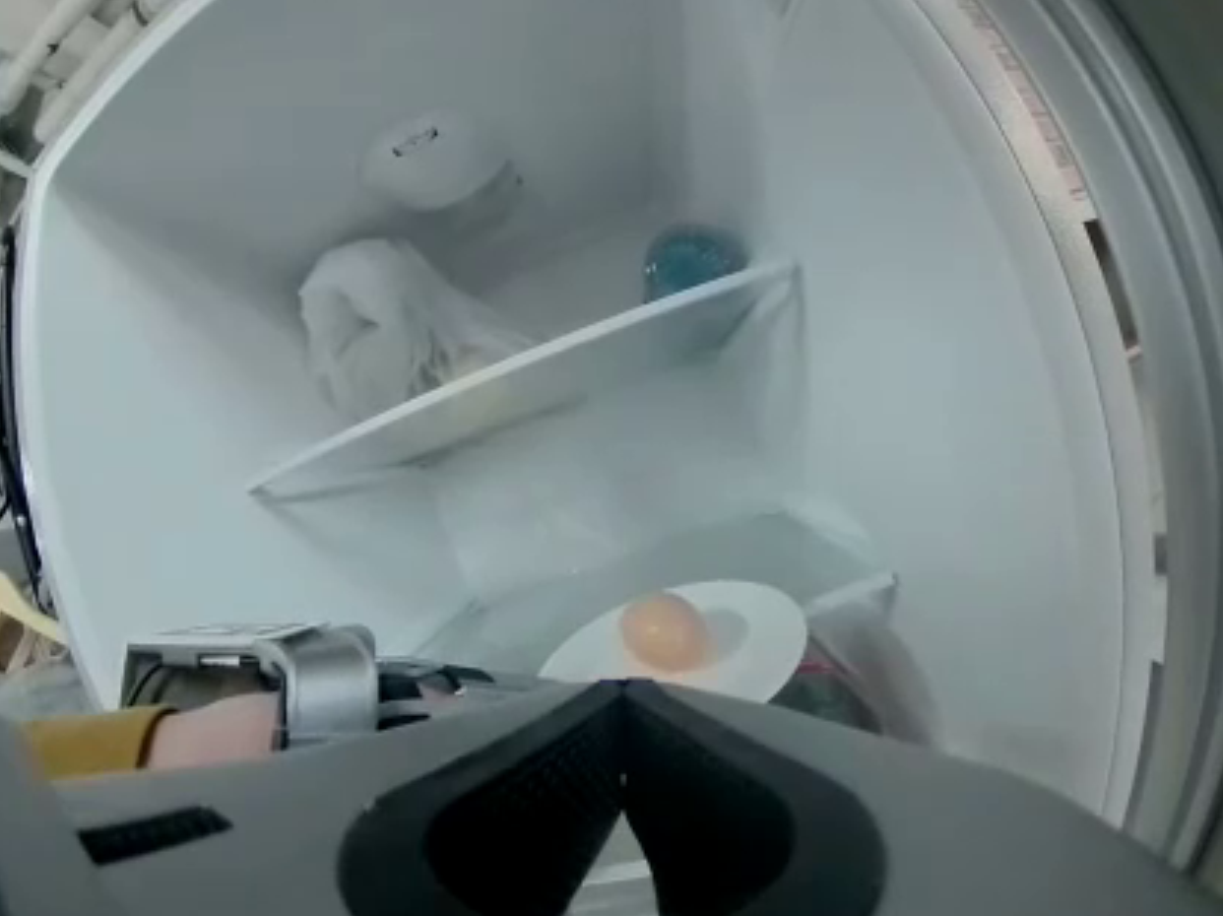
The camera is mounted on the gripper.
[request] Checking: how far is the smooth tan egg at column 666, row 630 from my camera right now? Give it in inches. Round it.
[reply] 9 in.
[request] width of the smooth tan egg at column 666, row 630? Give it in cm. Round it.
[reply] 5 cm.
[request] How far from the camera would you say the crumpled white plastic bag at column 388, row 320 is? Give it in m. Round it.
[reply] 0.36 m.
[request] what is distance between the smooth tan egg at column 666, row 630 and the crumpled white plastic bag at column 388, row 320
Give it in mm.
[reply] 344 mm.
